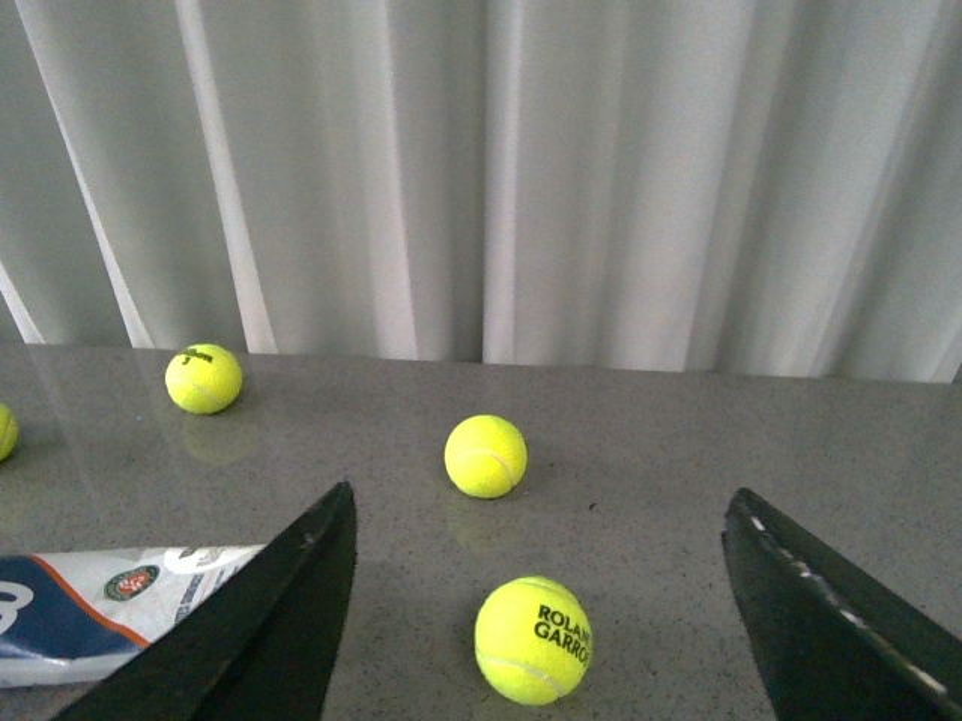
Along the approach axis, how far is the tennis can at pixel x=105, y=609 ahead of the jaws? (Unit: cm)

15.2 centimetres

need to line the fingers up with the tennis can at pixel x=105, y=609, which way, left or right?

Left

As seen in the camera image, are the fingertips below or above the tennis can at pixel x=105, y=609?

Above

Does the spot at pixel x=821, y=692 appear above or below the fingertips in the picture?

Below

